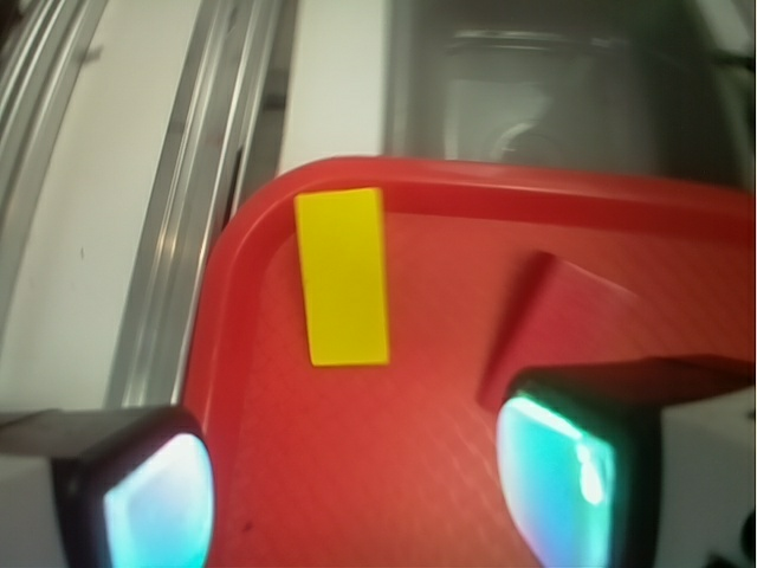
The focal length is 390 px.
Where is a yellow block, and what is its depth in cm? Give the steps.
Location: (344, 275)
Edges: (338, 191), (348, 364)
Span in pixels = √((348 - 338)² + (364 - 191)²) = 173 px
Real span ≈ 6.4 cm
Distance = focal length × real span / span in pixels = 390 × 6.4 / 173 = 14.4 cm
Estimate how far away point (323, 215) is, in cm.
14.0
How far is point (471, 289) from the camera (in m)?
0.153
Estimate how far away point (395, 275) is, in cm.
15.6
